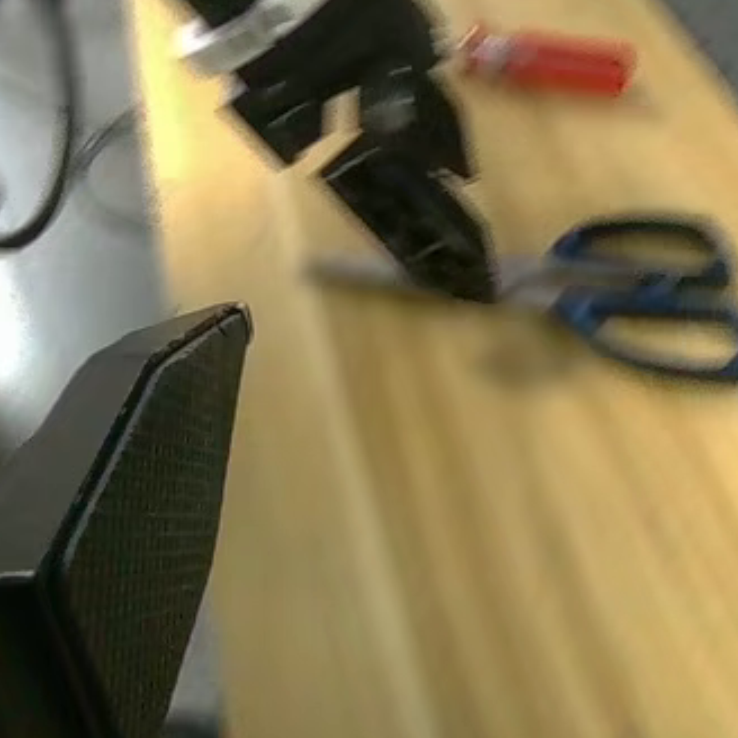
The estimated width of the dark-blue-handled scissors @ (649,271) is 9 cm.
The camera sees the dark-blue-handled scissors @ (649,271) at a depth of 36 cm.
